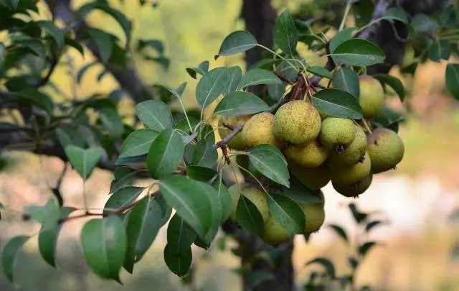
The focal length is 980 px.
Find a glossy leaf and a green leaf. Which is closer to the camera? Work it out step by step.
Glossy leaf: pixel (240, 104), depth: about 85.4 cm
Green leaf: pixel (141, 230), depth: about 75.1 cm
Comparison: 75.1 < 85.4
Closer to the camera: green leaf
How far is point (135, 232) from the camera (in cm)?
75.1
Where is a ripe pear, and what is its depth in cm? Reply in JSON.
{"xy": [297, 122], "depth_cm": 80.6}
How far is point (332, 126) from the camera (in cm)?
83.5
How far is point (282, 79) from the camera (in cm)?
93.7
